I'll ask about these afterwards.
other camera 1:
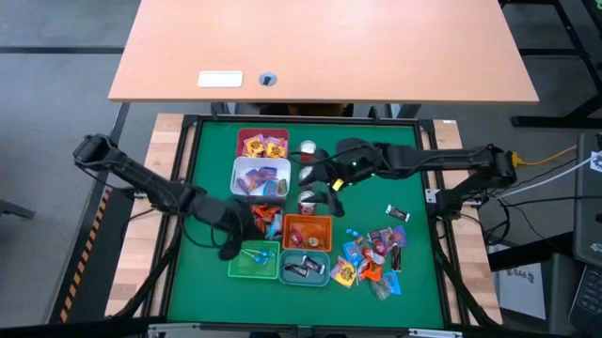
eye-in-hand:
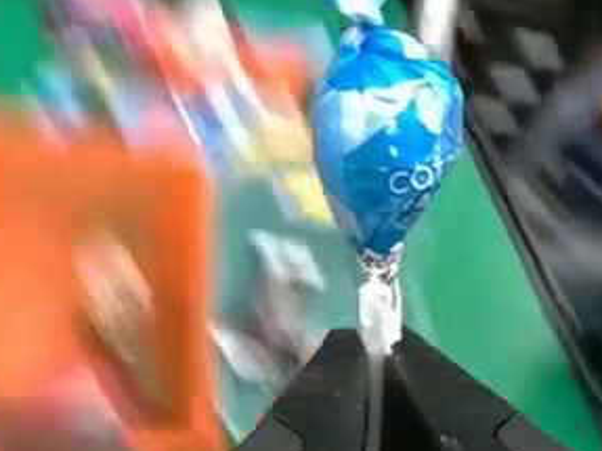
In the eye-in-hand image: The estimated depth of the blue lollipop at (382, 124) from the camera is 9cm.
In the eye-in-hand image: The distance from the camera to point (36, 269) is 30cm.
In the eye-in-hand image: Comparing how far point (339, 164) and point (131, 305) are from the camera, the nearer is point (339, 164).
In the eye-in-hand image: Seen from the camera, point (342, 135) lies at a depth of 9cm.
